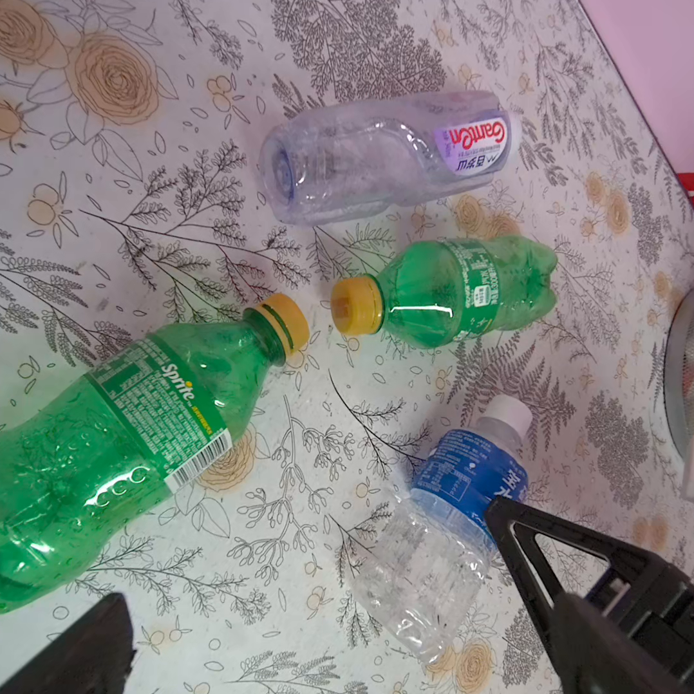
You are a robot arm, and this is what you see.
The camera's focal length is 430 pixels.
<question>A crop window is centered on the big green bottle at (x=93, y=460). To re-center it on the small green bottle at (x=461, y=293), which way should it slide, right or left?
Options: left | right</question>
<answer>right</answer>
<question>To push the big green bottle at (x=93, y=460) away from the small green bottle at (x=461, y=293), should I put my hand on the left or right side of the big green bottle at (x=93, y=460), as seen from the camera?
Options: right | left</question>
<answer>right</answer>
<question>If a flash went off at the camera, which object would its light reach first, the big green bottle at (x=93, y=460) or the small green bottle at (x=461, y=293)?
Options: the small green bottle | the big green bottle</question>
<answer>the big green bottle</answer>
